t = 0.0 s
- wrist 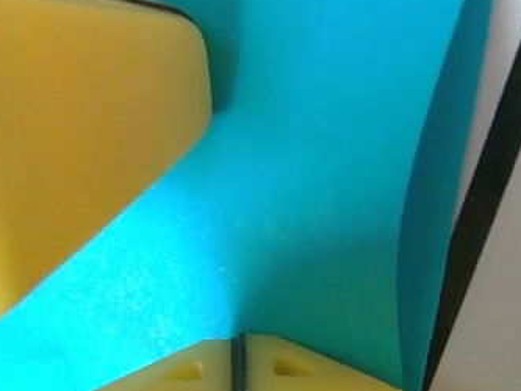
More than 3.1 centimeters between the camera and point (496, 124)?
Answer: yes
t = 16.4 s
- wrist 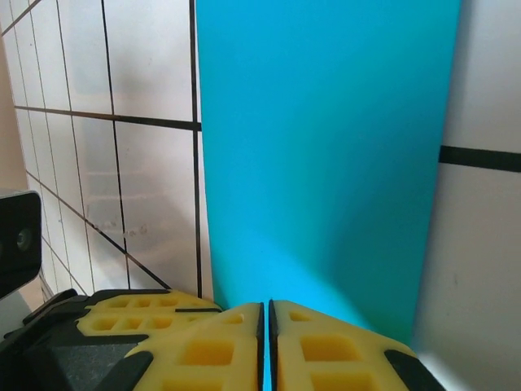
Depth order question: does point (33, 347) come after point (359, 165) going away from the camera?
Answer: yes
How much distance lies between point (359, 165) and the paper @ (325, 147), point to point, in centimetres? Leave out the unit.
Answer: 1.3
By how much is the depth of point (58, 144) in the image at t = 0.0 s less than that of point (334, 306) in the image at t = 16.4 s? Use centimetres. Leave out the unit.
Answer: 4.5
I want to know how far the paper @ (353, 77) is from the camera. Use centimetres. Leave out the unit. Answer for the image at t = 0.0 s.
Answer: 7.8
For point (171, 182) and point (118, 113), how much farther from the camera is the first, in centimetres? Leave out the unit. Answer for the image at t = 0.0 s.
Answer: 2.7
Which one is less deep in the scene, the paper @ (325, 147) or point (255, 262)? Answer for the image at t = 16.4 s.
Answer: paper @ (325, 147)
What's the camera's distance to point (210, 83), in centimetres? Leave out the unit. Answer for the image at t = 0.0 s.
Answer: 8.7
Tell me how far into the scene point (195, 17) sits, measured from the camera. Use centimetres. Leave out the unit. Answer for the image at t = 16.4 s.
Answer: 13.3
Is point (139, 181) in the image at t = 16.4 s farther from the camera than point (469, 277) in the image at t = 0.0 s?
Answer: yes
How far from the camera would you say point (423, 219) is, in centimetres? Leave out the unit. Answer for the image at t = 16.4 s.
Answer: 8.1
